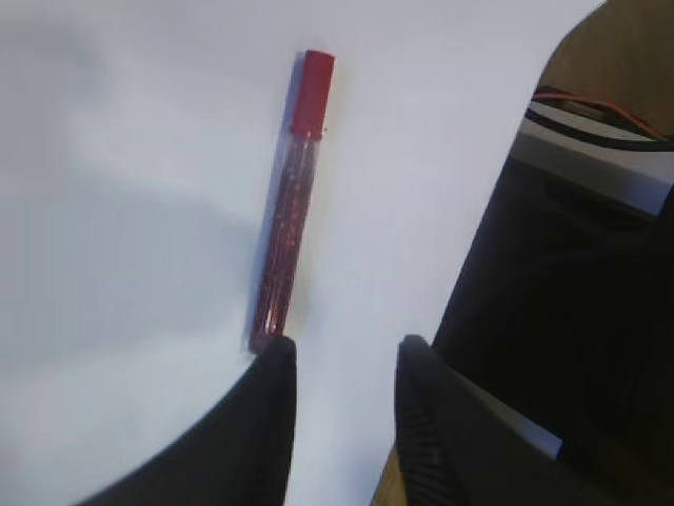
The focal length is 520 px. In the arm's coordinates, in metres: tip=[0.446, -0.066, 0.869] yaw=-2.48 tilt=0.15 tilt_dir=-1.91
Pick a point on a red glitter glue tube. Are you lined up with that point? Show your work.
Red glitter glue tube: pixel (290, 201)
Where the gripper would land: (313, 238)
Error right in the image ≈ -0.009 m
Error up in the image ≈ 0.019 m
Image right, in the arm's axes = (cos(yaw), sin(yaw)) = (cos(-2.48), sin(-2.48)) = (-0.789, -0.614)
Image up, in the arm's axes = (-sin(yaw), cos(yaw)) = (0.614, -0.789)
Move = error right · image right + error up · image up = -0.009 · (-0.789, -0.614) + 0.019 · (0.614, -0.789) = (0.019, -0.009) m
Goal = tip + move = (0.446, -0.066) + (0.019, -0.009) = (0.465, -0.075) m
Length of the move = √(0.019² + (-0.009)²) = 0.021 m
Lined up (within 0.02 m)? 0.021 ≥ 0.02, so no
